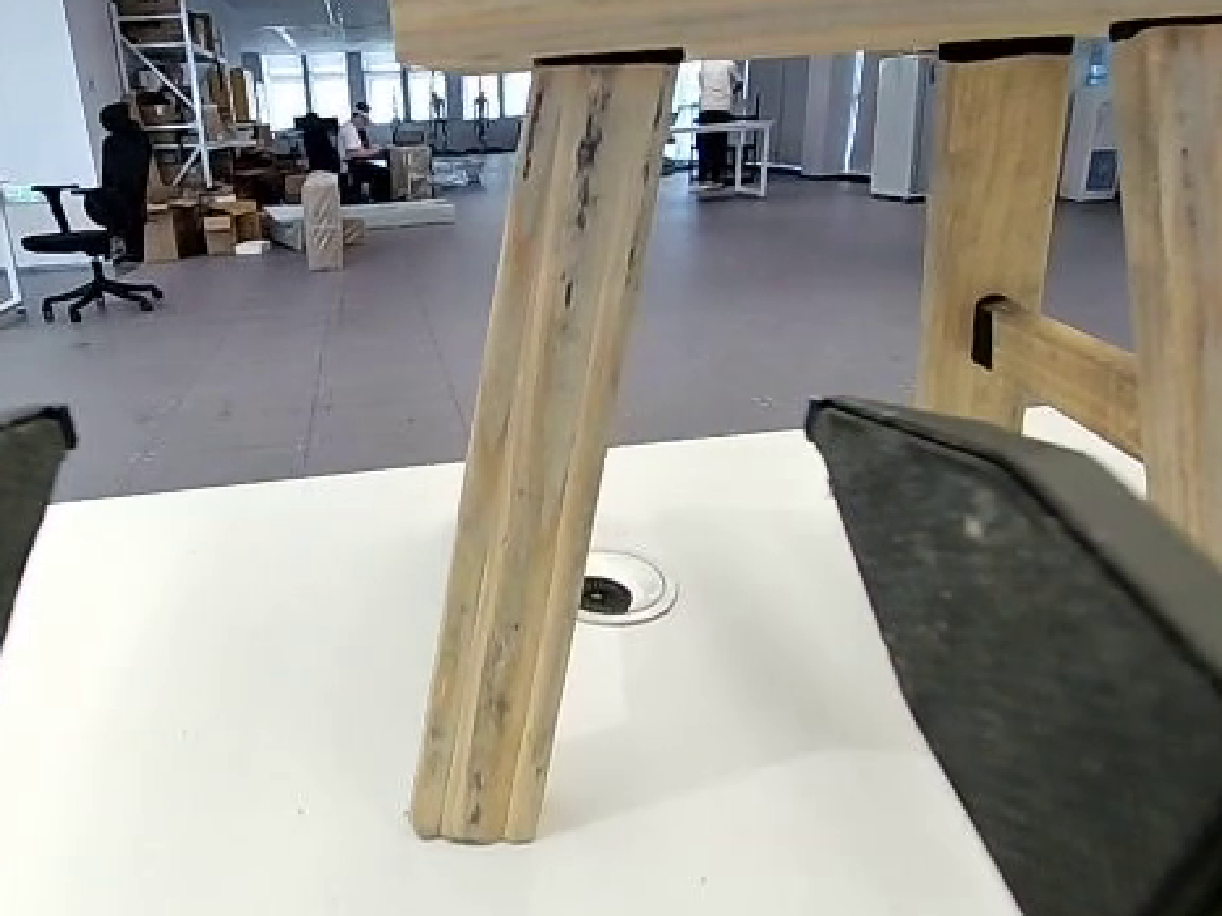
Q: How wide should I open the fingers to get around the legs?
A: About 36 mm.
Q: What's the end-to-end length of the legs?
A: About 211 mm.
Q: Where along the depth axis is the legs, counting from the camera?
A: About 206 mm.
